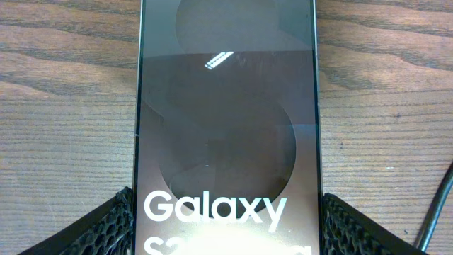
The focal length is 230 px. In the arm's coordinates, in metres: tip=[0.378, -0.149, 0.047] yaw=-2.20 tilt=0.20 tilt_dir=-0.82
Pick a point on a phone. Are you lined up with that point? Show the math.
Phone: at (227, 166)
Where the gripper would land: (226, 209)
Offset right in the image ≈ 0.000 m
Offset up in the image ≈ 0.019 m
Image right, in the arm's axes = (cos(yaw), sin(yaw)) = (cos(-2.20), sin(-2.20)) = (-0.589, -0.808)
Image up, in the arm's axes = (-sin(yaw), cos(yaw)) = (0.808, -0.589)
Move = offset right × image right + offset up × image up = 0.000 × (-0.589, -0.808) + 0.019 × (0.808, -0.589) = (0.015, -0.011) m
Goal = tip + move = (0.378, -0.149) + (0.015, -0.011) = (0.393, -0.160) m
Distance to move = √(0.015² + (-0.011)²) = 0.019 m
Lined up (within 0.02 m)? 0.019 < 0.02, so yes
